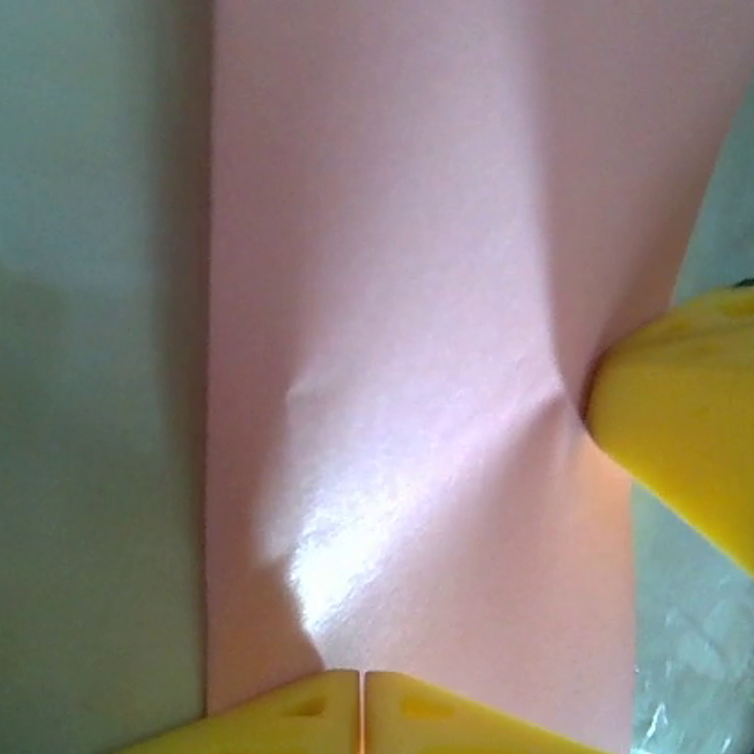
If we only count the gripper's forward direction, how far is the thin salmon-pink paper sheet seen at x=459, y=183 from the fingertips? 1.8 cm.
The thin salmon-pink paper sheet: left or right of the hand? Right.
